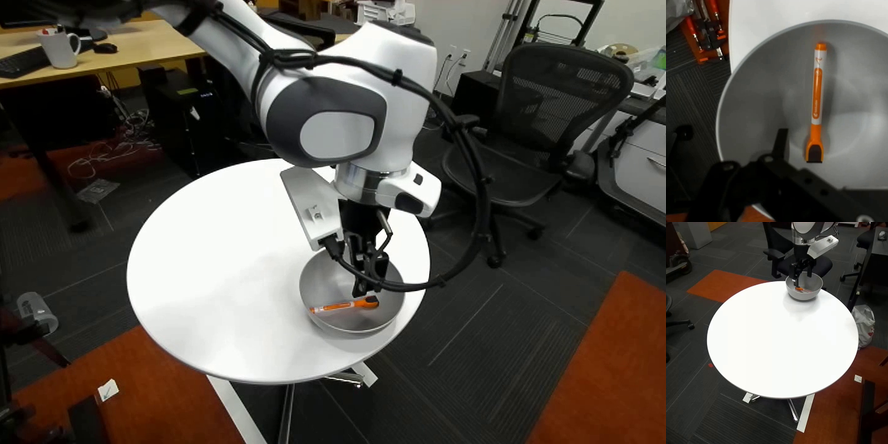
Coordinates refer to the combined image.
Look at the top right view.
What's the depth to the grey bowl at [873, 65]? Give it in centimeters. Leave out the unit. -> 19.3
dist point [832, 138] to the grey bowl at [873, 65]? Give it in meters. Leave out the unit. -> 0.087
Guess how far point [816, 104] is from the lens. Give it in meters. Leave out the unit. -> 0.205
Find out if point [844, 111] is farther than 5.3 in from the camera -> Yep
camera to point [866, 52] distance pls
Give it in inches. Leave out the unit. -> 7.1
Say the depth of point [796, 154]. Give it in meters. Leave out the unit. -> 0.236
